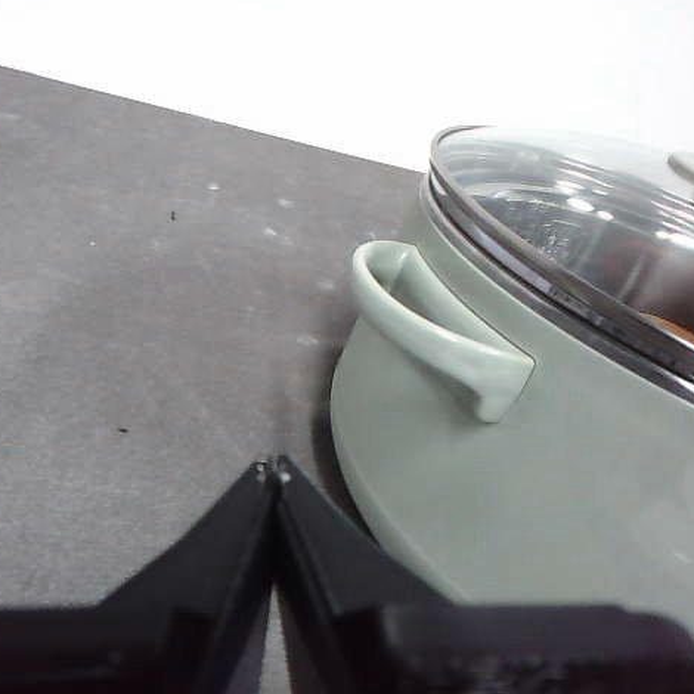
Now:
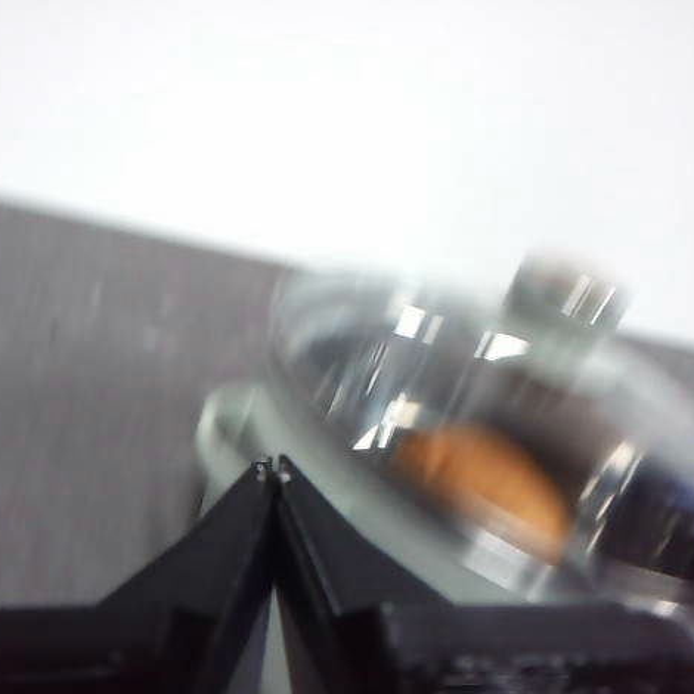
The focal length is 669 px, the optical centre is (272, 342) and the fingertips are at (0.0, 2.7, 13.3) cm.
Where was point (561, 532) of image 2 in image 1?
out of view
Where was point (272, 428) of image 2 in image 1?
[432, 281]
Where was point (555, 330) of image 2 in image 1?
out of view
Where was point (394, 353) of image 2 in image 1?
[565, 226]
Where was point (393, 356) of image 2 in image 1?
[564, 229]
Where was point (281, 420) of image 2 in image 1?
[442, 275]
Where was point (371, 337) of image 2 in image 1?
[537, 205]
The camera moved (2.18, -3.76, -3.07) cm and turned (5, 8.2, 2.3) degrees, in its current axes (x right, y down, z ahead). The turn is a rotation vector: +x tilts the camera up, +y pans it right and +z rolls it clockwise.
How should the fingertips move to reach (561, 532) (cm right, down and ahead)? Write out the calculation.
Match in image 1: out of view, so can't triangulate
Depth by eye ≈ 30.4 cm
Right of the camera = (x − centre x) × depth / focal length = (561 − 272) × 30.4 / 669 = 13.1 cm
Down from the camera = (y − centre y) × depth / focal length = (532 − 342) × 30.4 / 669 = 8.6 cm
Offset = (right, down, depth) − fingertips = (13.1, 8.6, 30.4) − (0.0, 2.7, 13.3) = (13.1, 5.9, 17.1) cm
Would the fingertips close on that exact spot? no
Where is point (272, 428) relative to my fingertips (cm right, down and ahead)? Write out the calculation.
Match in image 1: (432, 281)
Lens distortion: small
With the camera's turn undone = (432, 281) rotated by (-5, -8.2, -2.3) degrees = (332, 336)
Shift in y = 336 − 428 = -92 px
Pixels from centre = 336 − 342 = -6 px
Depth = (focal length × move down − pixels from centre × move ahead) / shift = (669 × (-3.76) − (-6) × (-3.07)) / (-92) = (-2515.44 − 18.42) / (-92) = -2533.86 / (-92) = 27.5 cm
Right of the camera = (x − centre x) × depth / focal length = (272 − 272) × 27.5 / 669 = 0.0 cm
Down from the camera = (y − centre y) × depth / focal length = (428 − 342) × 27.5 / 669 = 3.5 cm
Offset = (right, down, depth) − fingertips = (0.0, 3.5, 27.5) − (0.0, 2.7, 13.3) = (0.0, 0.8, 14.2) cm
Would the fingertips close on that exact spot? no
